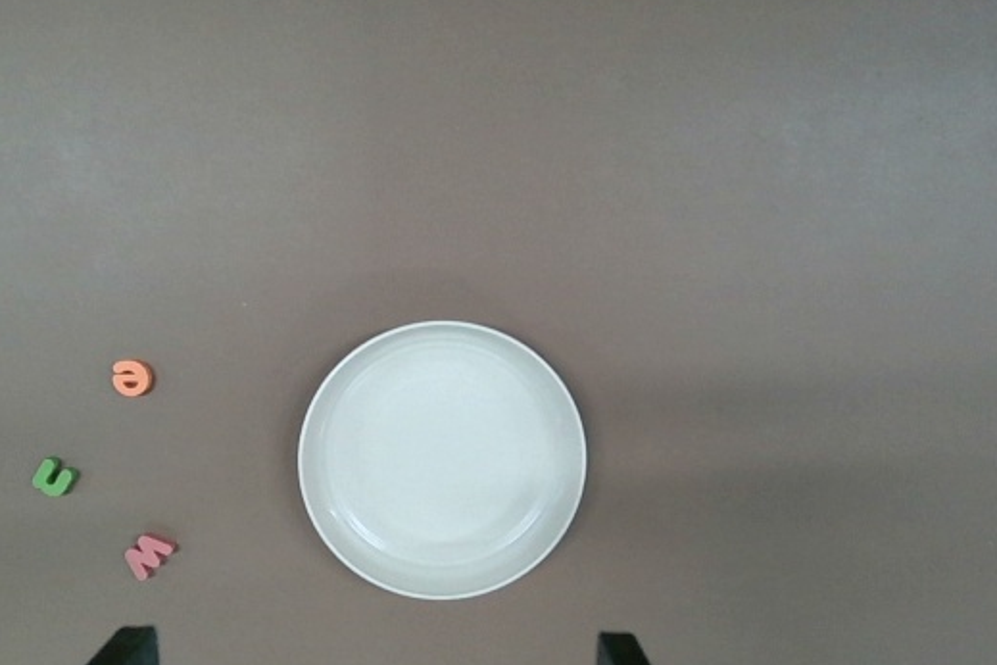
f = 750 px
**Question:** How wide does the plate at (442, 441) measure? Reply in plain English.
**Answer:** The real-world width of the plate at (442, 441) is close to 7.8 in.

